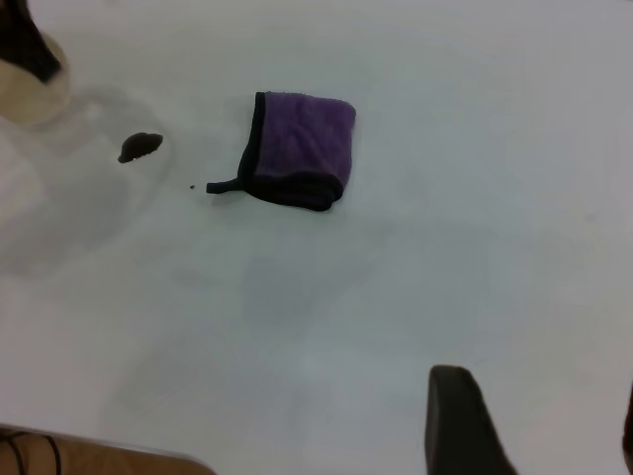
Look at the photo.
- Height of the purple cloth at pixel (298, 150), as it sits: 0.024 m
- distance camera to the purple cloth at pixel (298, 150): 0.578 m
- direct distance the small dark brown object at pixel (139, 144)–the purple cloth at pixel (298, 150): 0.165 m
